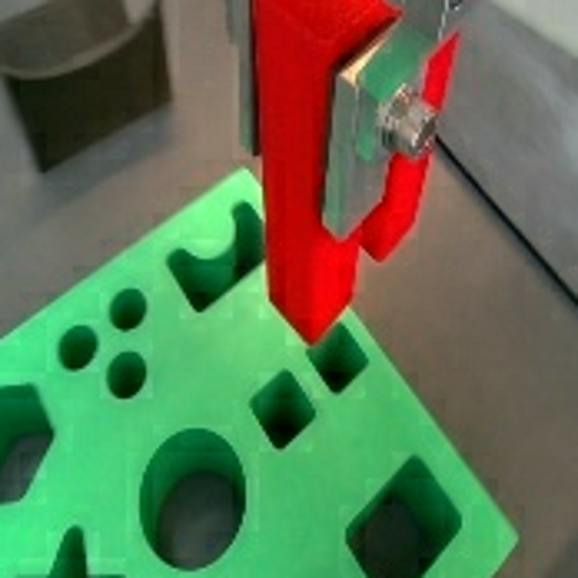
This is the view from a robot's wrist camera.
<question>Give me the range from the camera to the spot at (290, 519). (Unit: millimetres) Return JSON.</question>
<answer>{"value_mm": 256}</answer>
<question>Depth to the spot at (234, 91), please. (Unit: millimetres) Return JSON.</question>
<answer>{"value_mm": 452}</answer>
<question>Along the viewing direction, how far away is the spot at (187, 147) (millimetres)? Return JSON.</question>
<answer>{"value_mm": 422}</answer>
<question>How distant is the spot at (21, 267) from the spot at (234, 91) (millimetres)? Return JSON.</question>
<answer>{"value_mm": 205}</answer>
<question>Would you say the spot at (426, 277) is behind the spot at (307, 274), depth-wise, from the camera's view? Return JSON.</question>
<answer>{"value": true}</answer>
